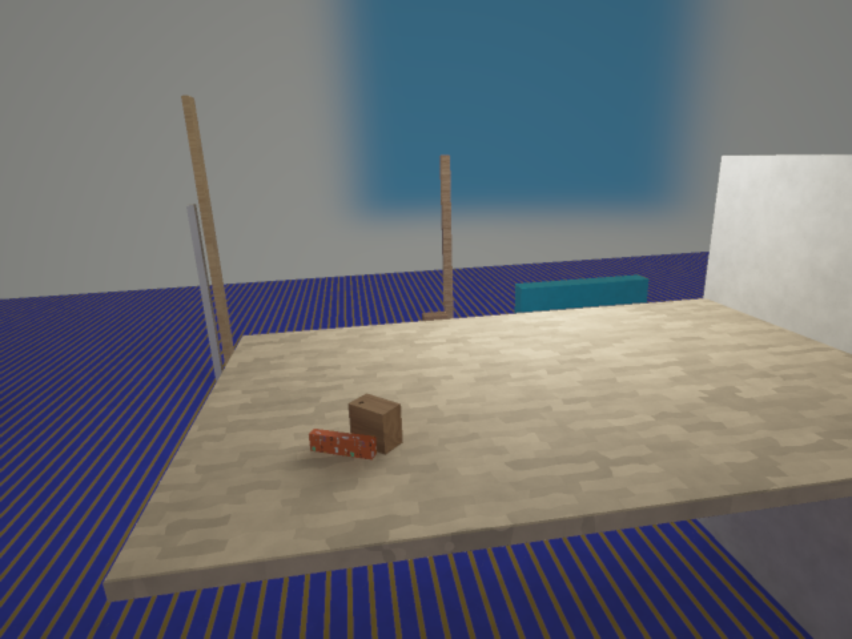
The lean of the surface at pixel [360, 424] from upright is 0 deg.
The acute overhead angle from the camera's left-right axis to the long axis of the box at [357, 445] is 17 deg.
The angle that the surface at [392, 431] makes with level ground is 90 deg.
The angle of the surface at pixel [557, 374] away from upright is 90 deg.
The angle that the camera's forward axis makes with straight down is 73 deg.
